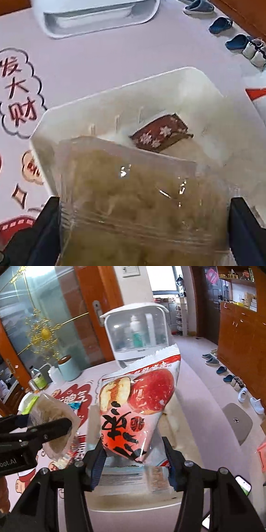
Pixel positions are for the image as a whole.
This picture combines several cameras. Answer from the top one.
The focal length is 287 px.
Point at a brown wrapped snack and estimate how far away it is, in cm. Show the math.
Location: (160, 136)
Edges: (153, 119), (167, 149)
Size in pixels = √((167 - 153)² + (149 - 119)²) = 33 px
True size ≈ 4.7 cm
Depth = focal length · true size / size in pixels = 287 · 4.7 / 33 = 40.9 cm
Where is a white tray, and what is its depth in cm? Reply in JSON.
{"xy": [242, 131], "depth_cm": 34.6}
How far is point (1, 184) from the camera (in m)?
0.346
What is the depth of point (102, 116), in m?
0.372
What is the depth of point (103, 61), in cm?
50.5
